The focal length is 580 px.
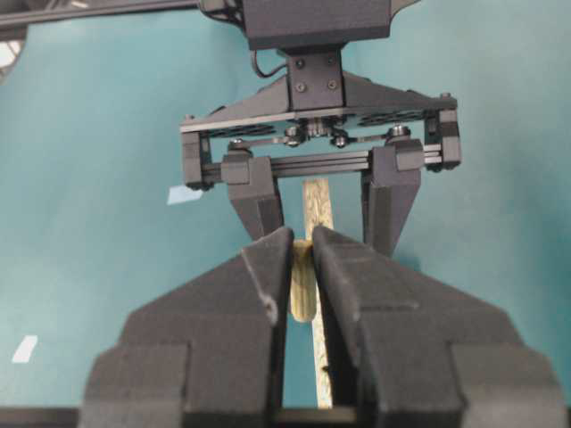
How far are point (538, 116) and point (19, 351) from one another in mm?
396

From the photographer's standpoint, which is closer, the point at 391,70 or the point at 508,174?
the point at 508,174

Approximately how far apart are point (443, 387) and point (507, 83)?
17.89 inches

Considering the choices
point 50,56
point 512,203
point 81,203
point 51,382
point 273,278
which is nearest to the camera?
point 273,278

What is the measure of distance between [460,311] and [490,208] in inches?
12.08

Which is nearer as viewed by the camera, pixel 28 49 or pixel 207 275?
pixel 207 275

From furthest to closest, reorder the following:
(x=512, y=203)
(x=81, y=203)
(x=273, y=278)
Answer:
1. (x=81, y=203)
2. (x=512, y=203)
3. (x=273, y=278)

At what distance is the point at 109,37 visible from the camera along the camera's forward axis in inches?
24.48

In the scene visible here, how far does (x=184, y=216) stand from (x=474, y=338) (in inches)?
13.35

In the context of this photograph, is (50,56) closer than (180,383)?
No

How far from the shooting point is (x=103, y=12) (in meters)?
0.656

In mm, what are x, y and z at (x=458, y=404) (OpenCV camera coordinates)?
(23, 24, 77)

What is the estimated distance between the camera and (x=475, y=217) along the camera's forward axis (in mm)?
372

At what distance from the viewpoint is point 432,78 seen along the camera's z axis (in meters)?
0.497

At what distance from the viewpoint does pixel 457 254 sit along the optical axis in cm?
35.1

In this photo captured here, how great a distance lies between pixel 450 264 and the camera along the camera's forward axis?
347mm

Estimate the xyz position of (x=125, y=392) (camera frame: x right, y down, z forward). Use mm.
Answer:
(-21, 23, 78)

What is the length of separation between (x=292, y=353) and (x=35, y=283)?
178mm

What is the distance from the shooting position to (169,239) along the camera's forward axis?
0.390m

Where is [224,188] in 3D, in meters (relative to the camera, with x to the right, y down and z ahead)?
(-0.042, -0.024, 0.421)

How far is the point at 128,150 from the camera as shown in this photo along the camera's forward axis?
0.470m

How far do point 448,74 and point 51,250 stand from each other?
1.144ft

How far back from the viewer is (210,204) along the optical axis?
411 millimetres
